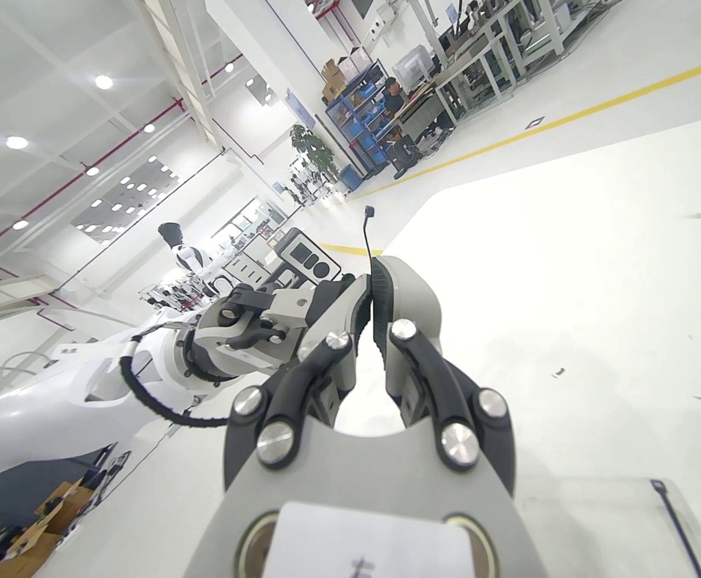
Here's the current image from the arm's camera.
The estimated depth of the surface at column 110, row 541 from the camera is 1.93m.
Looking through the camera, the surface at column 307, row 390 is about 0.07m away.
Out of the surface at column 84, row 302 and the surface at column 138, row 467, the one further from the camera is the surface at column 84, row 302.
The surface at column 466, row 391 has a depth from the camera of 0.07m.
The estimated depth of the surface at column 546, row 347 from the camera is 0.25m.
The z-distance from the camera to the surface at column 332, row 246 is 3.64m.
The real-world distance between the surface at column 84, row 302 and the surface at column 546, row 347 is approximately 7.47m.
